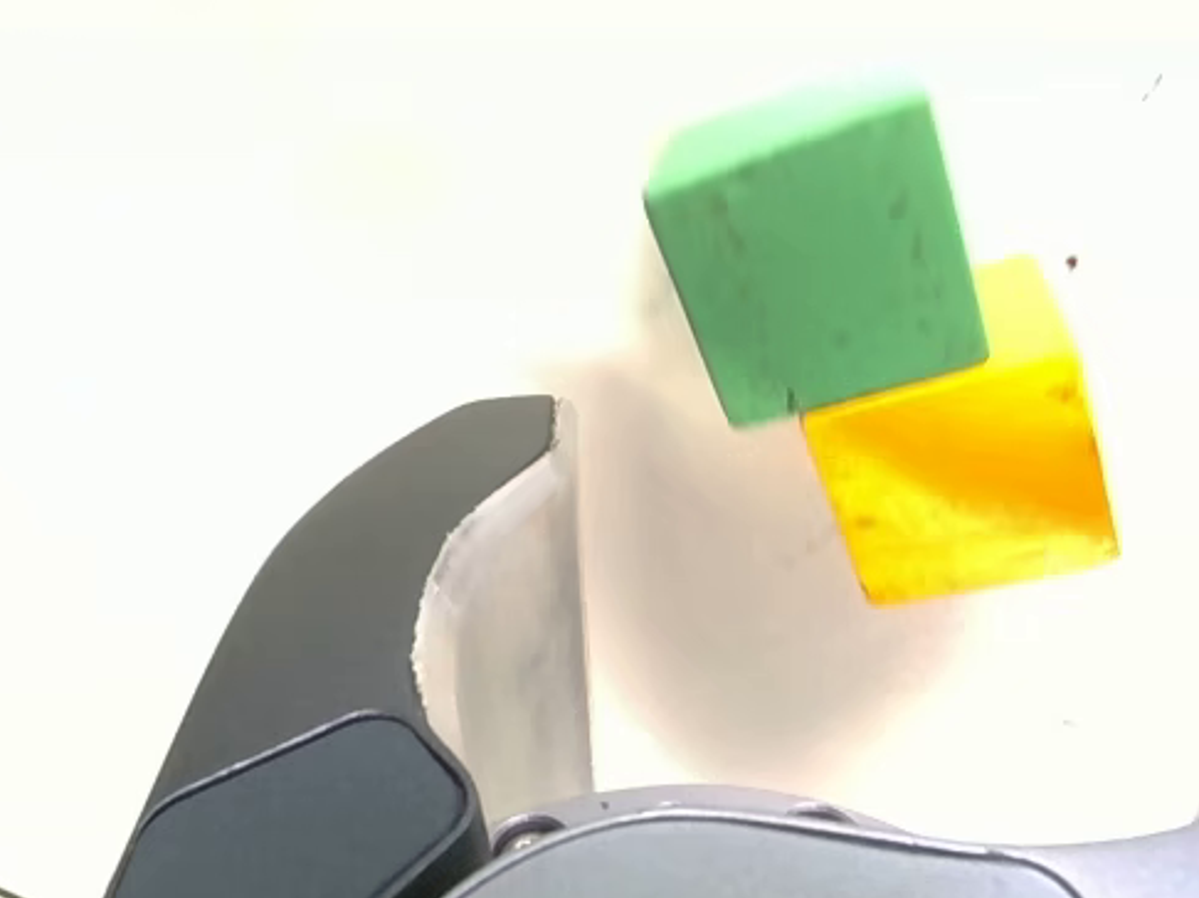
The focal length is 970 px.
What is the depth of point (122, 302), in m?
0.215
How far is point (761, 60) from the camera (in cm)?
15.9
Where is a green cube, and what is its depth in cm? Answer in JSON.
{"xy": [827, 238], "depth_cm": 13.5}
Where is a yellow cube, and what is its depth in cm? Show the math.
Location: (968, 452)
Edge pixels: (821, 478), (1089, 401)
Size in pixels = √((1089 - 821)² + (478 - 401)²) = 279 px
Physical size ≈ 4.0 cm
Depth = focal length × physical size / size in pixels = 970 × 4.0 / 279 = 13.9 cm
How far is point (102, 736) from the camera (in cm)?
30.9
